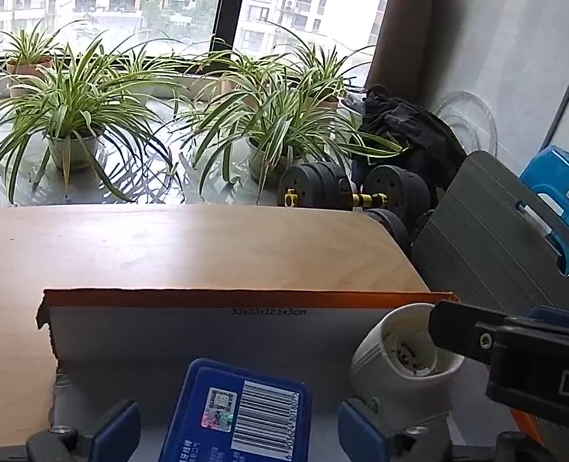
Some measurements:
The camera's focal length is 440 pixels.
Tell me how far it is between the surface at x=298, y=111 and the surface at x=479, y=192. Reply in plain English.
Around 535mm.

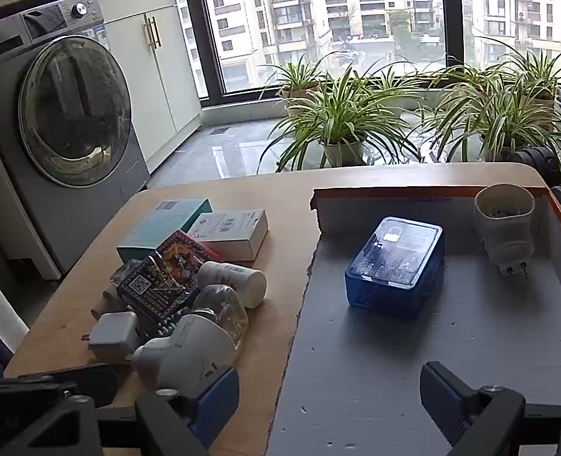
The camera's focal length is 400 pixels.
Tell me how far it is between the surface at x=153, y=248 and the surface at x=472, y=366. Reply in plain English.
Around 307mm.

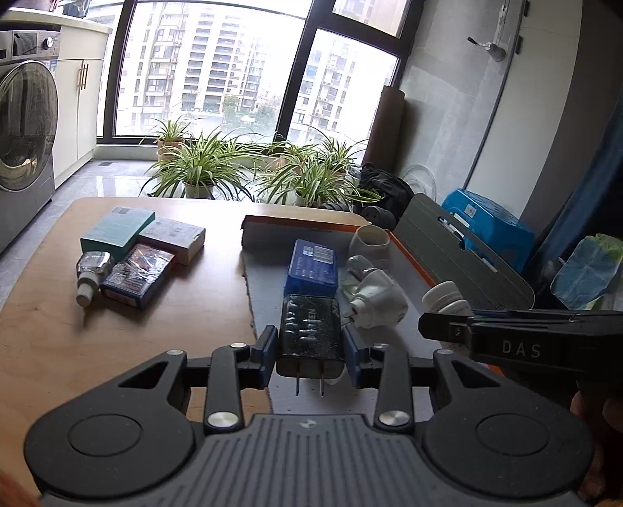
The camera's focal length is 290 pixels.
Tell me how far it is between the surface at x=414, y=153 and the surface at x=400, y=113. Reply in plain English.
Around 278mm.

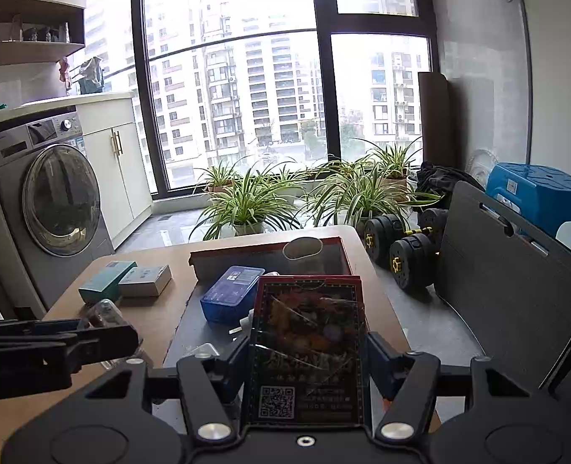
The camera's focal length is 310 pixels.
Tell me how far it is between the surface at x=519, y=175 and the surface at x=432, y=78. Reply in plain English.
Around 1146mm.

